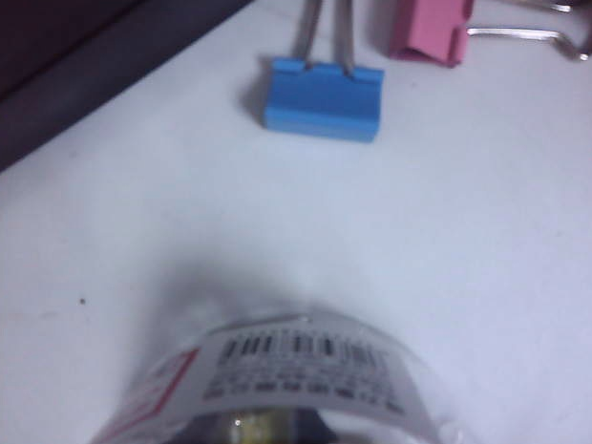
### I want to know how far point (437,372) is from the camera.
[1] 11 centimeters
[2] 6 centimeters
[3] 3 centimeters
1

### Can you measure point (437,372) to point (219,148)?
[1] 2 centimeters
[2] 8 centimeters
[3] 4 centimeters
2

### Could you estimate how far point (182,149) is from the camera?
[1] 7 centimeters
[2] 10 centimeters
2

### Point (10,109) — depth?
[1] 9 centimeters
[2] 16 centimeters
1

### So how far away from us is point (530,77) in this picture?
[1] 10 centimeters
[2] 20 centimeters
1

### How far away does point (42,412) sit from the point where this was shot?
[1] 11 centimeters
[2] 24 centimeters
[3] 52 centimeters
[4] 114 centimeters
1

